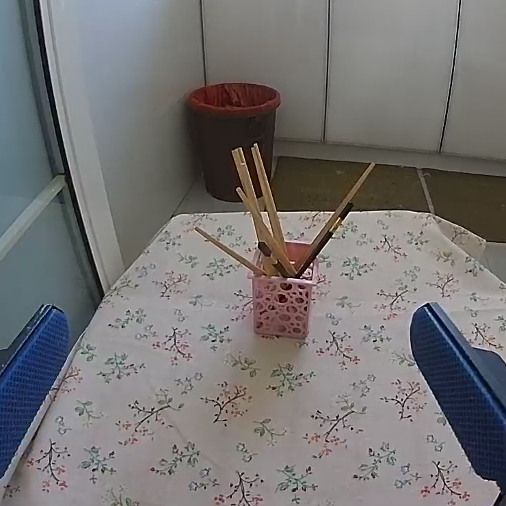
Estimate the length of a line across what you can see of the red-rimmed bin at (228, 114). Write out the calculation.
Real size ≈ 37.2 cm
Opposite edges: (234, 83), (234, 201)
Size in the image = 201 − 83 = 118 px
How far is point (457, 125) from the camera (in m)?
1.258
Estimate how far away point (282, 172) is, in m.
1.391
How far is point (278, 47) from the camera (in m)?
1.262
